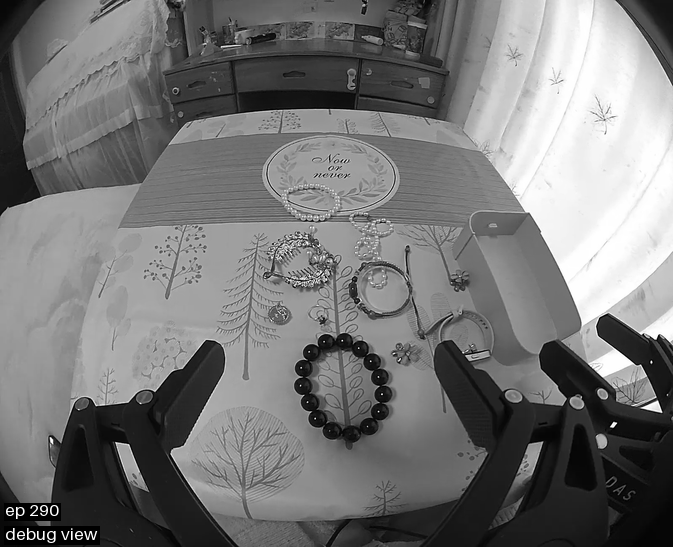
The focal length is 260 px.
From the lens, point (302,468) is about 16.3 cm away.
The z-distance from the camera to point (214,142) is 41.8 cm.
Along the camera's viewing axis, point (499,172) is 54.9 cm out.
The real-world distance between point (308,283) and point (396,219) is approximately 14.4 cm.
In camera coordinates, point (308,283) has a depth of 25.7 cm.
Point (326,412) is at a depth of 19.2 cm.
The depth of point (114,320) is 21.9 cm.
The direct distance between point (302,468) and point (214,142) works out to 51.4 cm.
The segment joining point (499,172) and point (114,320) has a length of 83.9 cm.
